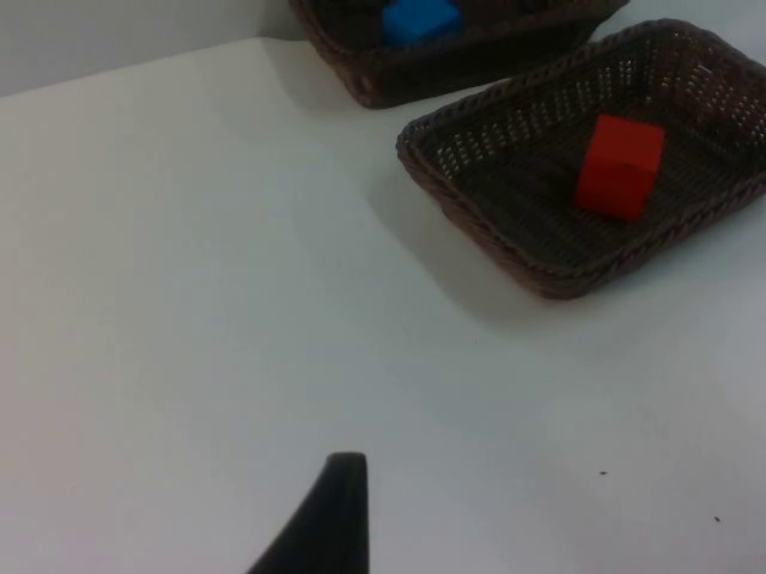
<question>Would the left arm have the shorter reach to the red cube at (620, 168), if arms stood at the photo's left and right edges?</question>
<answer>No.</answer>
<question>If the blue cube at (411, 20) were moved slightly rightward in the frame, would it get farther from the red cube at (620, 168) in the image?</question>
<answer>No.</answer>
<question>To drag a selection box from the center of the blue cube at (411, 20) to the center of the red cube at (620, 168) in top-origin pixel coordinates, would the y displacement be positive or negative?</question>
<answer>Positive.</answer>
